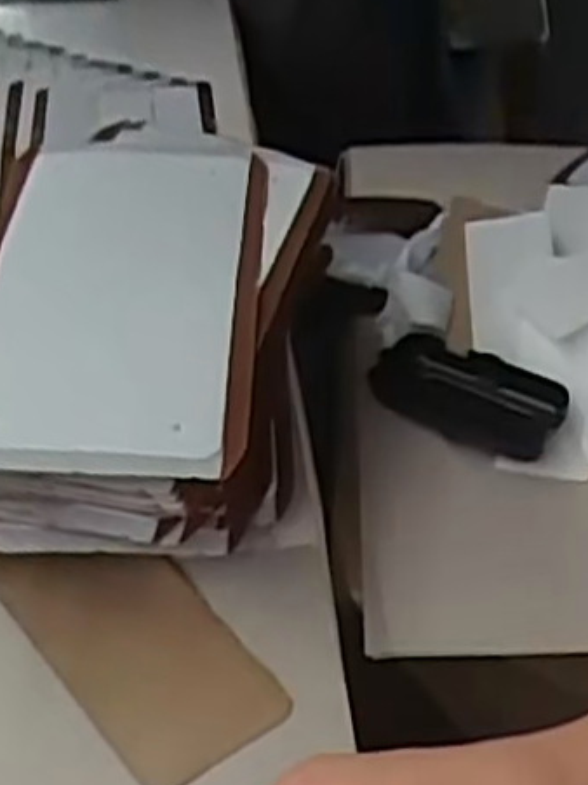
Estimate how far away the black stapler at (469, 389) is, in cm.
63.9
